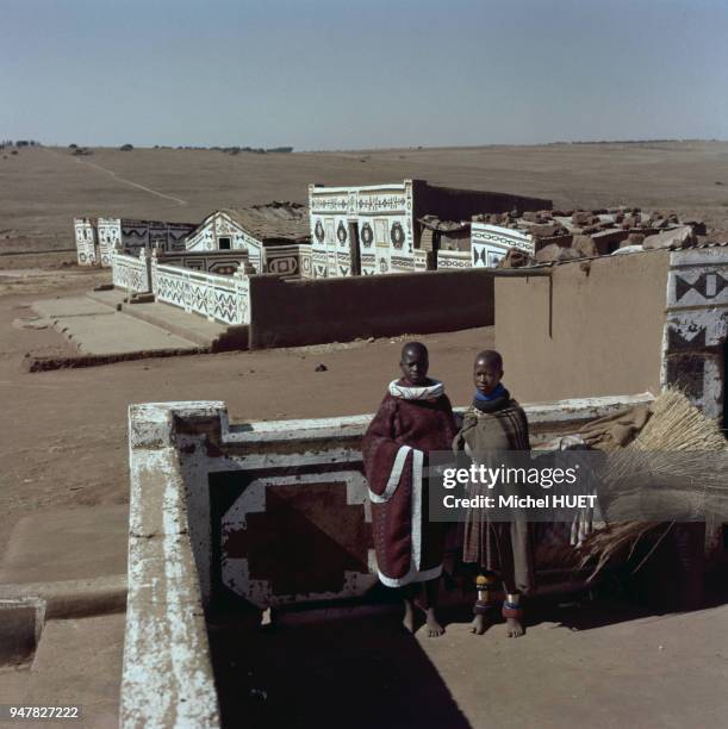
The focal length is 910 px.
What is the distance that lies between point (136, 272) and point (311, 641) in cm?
2145

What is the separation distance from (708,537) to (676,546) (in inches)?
16.1

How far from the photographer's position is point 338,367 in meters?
14.0

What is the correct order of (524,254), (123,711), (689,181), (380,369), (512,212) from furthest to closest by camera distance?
1. (689,181)
2. (512,212)
3. (380,369)
4. (524,254)
5. (123,711)

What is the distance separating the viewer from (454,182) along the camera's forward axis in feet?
221

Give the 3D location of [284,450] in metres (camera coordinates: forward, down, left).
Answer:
(4.74, 0.45, 0.42)

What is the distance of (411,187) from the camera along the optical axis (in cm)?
2255

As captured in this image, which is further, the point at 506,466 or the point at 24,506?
the point at 24,506

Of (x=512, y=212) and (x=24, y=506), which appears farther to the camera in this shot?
(x=512, y=212)

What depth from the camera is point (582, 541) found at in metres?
4.80

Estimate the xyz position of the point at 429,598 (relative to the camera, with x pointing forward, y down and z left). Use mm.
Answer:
(4715, 1214, -340)

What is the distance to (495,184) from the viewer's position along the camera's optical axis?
6669 cm

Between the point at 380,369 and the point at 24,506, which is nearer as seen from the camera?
the point at 24,506

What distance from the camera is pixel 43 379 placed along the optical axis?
1388cm

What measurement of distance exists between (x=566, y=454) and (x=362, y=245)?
20819 millimetres

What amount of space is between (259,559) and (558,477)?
5.34ft

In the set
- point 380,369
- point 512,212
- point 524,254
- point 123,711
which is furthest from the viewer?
point 512,212

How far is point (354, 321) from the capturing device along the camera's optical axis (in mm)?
16609

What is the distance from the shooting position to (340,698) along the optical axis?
421 centimetres

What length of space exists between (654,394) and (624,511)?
1.04 metres

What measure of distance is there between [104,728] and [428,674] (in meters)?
1.50

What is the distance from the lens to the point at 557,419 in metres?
5.04

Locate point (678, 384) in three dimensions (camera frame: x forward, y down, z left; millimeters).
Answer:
(5453, 118, -1886)
